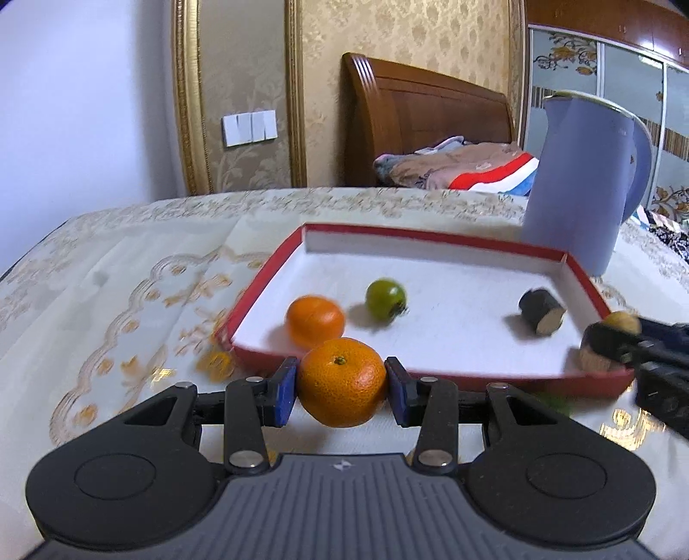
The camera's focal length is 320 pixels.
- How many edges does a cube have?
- Twelve edges
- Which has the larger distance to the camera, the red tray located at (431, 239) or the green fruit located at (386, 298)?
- the red tray
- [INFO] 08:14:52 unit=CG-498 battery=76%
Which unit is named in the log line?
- The log line names unit CG-498.
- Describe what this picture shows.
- A black gripper holds an orange above a table with a patterned cloth, where a red-rimmed tray contains several items and a pitcher stands nearby, with a bed in the background.
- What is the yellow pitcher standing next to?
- The pitcher is blue rather than yellow, and it stands next to a white tray with a red rim.
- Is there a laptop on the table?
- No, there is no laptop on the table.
